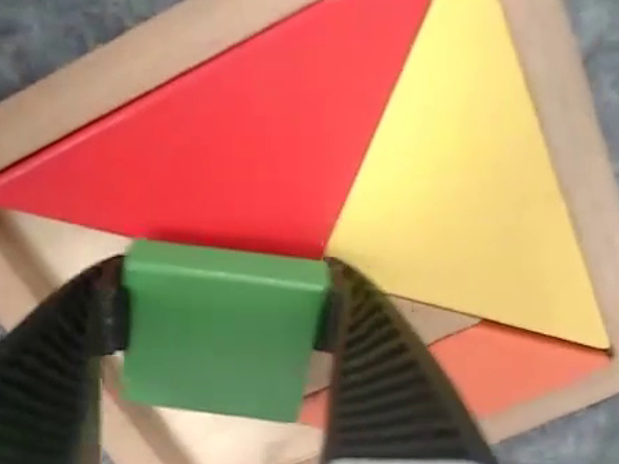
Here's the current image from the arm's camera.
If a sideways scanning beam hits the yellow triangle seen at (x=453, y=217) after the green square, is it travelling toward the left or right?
right
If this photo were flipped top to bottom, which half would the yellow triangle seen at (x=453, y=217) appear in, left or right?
right
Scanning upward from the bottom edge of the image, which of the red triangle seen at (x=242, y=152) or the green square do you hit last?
the red triangle
